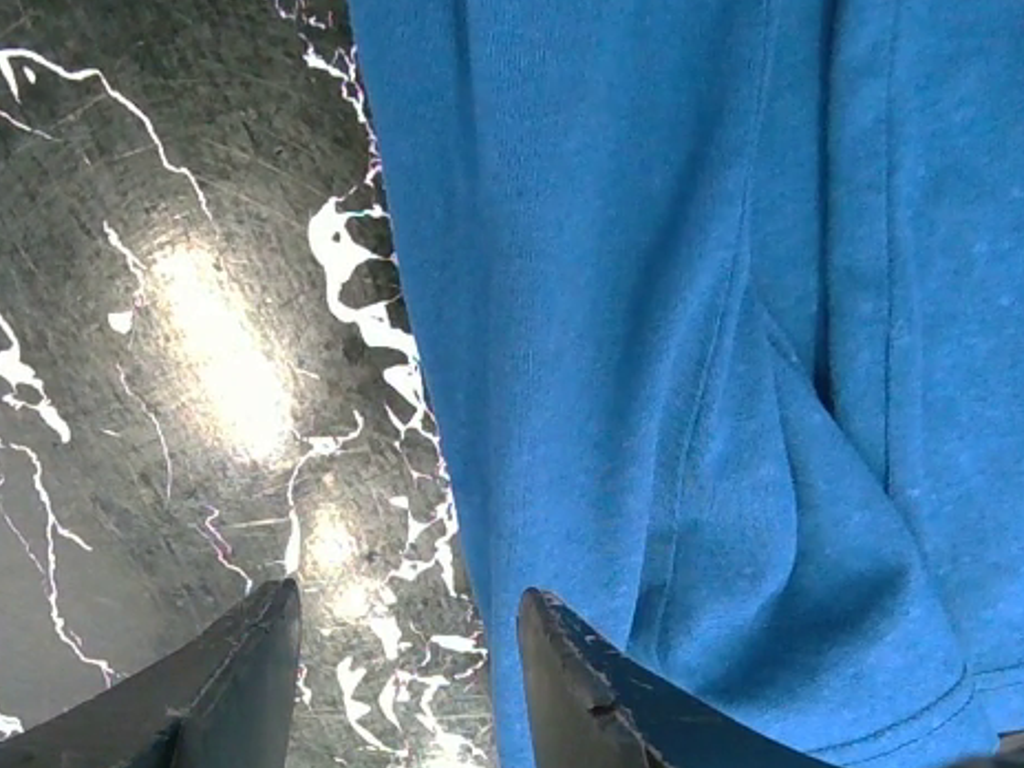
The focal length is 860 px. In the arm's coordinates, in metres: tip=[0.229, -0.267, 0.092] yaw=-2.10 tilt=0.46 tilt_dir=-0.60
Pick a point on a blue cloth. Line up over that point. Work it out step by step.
Blue cloth: pixel (762, 237)
Going straight down, the gripper lands at: (402, 451)
Error right in the image ~ 0.085 m
Error up in the image ~ 0.055 m
Image right, in the arm's axes = (cos(yaw), sin(yaw)) = (cos(-2.10), sin(-2.10)) = (-0.505, -0.863)
Image up, in the arm's axes = (-sin(yaw), cos(yaw)) = (0.863, -0.505)
Move = error right * image right + error up * image up = 0.085 * (-0.505, -0.863) + 0.055 * (0.863, -0.505) = (0.005, -0.101) m
Target = tip + move = (0.229, -0.267) + (0.005, -0.101) = (0.234, -0.368) m
Length of the move = sqrt(0.005**2 + (-0.101)**2) = 0.101 m
Lined up already (within 0.02 m)? 0.101 >= 0.02, so no
